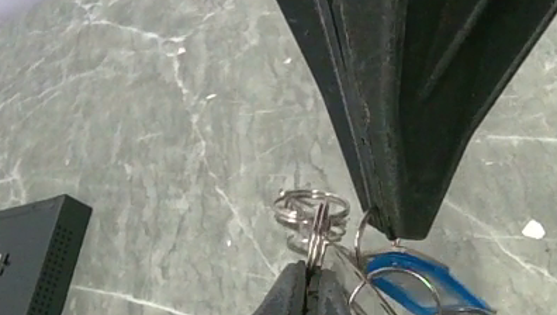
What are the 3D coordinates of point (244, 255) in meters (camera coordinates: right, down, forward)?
(-0.019, 0.058, 0.361)

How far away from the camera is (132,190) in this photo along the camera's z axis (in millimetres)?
455

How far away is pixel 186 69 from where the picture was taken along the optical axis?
496 millimetres

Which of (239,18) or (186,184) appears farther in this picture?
(239,18)

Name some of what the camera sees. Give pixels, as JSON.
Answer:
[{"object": "keyring", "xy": [312, 208]}, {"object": "blue-headed key", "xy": [418, 288]}]

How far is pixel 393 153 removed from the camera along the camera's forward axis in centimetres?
12.7

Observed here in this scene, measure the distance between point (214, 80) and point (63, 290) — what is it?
18.5 centimetres

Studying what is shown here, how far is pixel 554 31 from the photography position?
1.022ft

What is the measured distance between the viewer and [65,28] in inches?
26.11

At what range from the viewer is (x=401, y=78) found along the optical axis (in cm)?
12.2

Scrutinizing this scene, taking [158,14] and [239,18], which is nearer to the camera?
[239,18]

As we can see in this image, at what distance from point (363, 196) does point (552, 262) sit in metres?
0.152

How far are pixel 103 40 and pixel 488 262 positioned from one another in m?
0.450

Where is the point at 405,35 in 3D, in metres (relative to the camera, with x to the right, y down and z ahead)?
(0.025, -0.023, 0.118)

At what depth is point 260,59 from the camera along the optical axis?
0.445 m

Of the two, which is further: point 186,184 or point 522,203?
point 186,184

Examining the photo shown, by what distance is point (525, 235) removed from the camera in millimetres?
266
